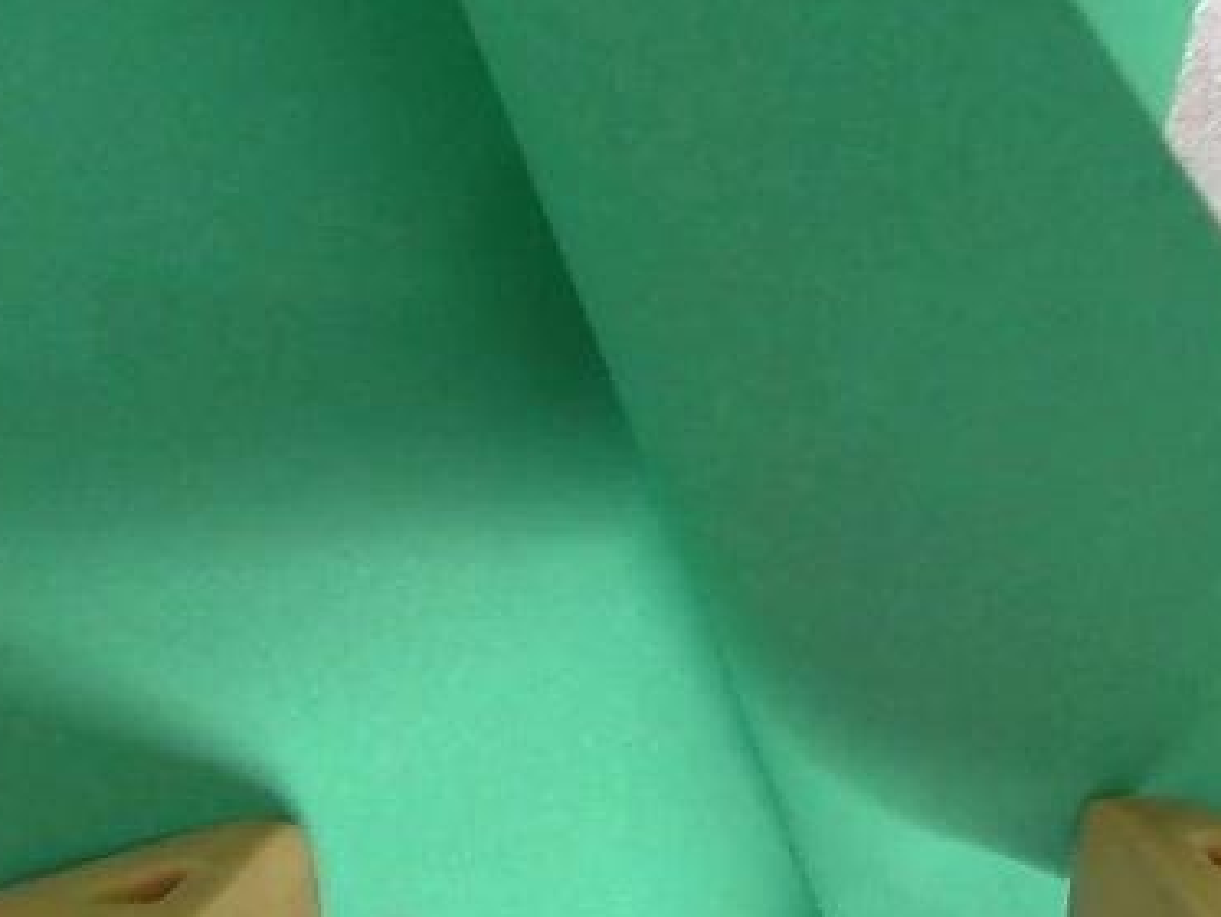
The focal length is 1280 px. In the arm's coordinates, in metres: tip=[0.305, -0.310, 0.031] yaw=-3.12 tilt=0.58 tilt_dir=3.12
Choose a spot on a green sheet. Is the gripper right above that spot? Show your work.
Green sheet: pixel (689, 731)
Going straight down, the gripper lands at: (597, 763)
Gap right in the image ≈ 0.008 m
Gap up in the image ≈ 0.000 m
Image right, in the arm's axes = (cos(yaw), sin(yaw)) = (cos(-3.12), sin(-3.12)) = (-1.000, -0.022)
Image up, in the arm's axes = (-sin(yaw), cos(yaw)) = (0.022, -1.000)
Move = gap right × image right + gap up × image up = 0.008 × (-1.000, -0.022) + 0.000 × (0.022, -1.000) = (-0.008, 0.000) m
New position = tip + move = (0.305, -0.310) + (-0.008, 0.000) = (0.297, -0.310) m
Length of the move = √((-0.008)² + 0.000²) = 0.008 m
Lined up (within 0.02 m)? 0.008 < 0.02, so yes
